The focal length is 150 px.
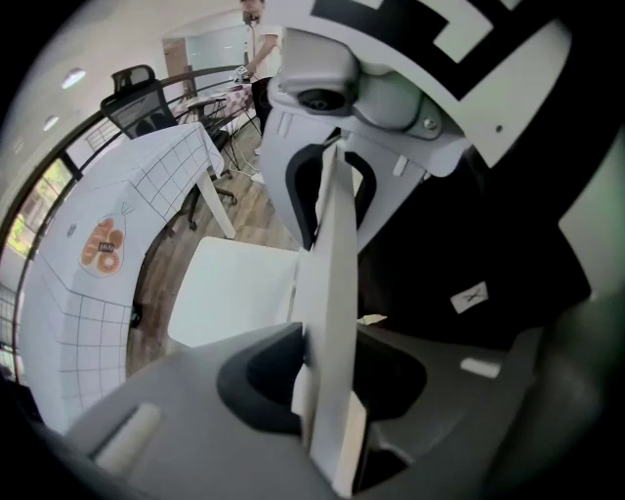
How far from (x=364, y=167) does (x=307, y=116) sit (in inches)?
1.64

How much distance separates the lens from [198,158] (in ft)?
1.38

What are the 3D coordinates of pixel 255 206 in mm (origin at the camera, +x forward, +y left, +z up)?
(1137, 500, 363)

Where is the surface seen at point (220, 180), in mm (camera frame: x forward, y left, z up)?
(1265, 979, 720)

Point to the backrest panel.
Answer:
(332, 292)

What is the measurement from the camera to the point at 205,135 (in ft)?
1.30

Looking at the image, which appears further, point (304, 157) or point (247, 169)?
point (247, 169)

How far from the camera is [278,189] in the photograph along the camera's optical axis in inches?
3.83

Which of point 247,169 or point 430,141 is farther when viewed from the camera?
point 247,169

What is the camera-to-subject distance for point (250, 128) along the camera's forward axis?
186.8cm

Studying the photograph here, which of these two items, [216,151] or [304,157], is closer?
[304,157]

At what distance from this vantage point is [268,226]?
1062 mm

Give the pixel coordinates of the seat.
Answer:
(235, 292)

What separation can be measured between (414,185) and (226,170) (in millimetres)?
1722

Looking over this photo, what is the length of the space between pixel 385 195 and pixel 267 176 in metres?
0.08

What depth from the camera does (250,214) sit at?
1095 mm

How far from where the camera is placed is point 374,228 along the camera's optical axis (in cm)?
10.0

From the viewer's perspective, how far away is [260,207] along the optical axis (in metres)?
1.13

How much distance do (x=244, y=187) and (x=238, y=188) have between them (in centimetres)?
5.8
